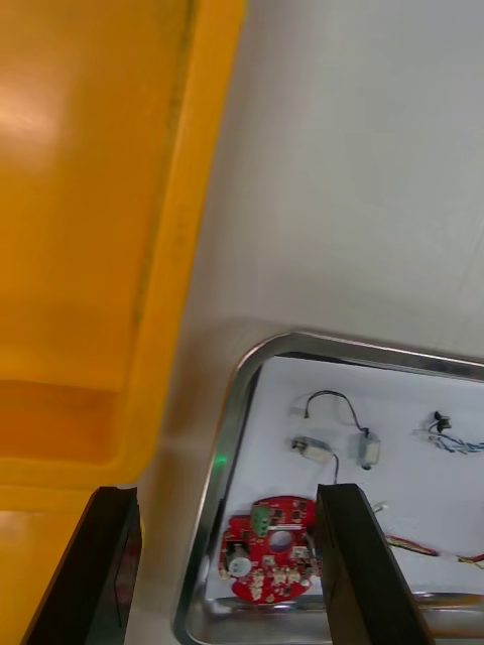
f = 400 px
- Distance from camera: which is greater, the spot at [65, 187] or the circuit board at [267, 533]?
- The circuit board at [267, 533]
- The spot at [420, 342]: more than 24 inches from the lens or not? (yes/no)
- No
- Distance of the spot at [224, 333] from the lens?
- About 10.0 inches
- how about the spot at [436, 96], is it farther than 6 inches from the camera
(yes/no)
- Yes
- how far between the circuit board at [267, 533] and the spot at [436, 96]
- About 12.4 inches
